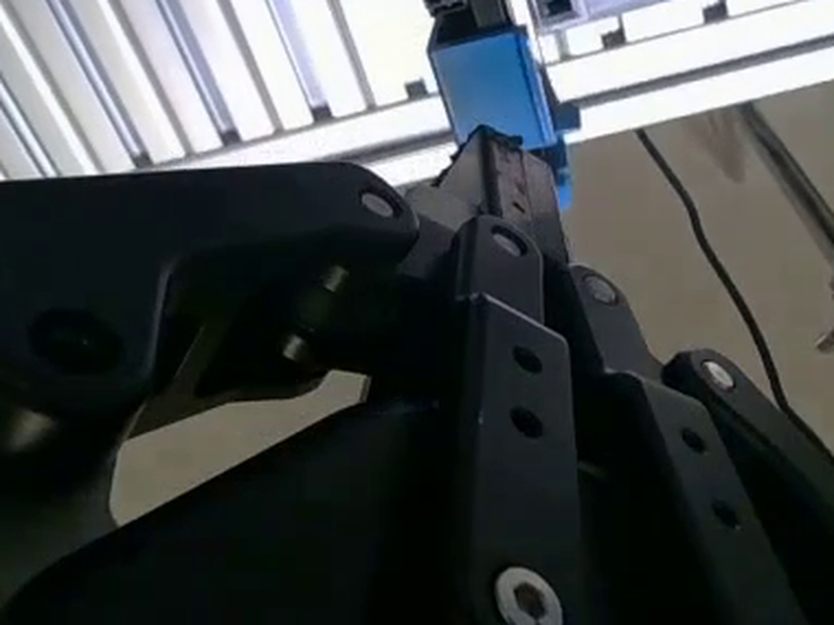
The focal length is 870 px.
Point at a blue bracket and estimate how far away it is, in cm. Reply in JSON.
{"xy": [494, 84], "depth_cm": 17.5}
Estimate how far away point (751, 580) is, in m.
0.076
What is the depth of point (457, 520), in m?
0.070
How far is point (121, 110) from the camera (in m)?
0.360
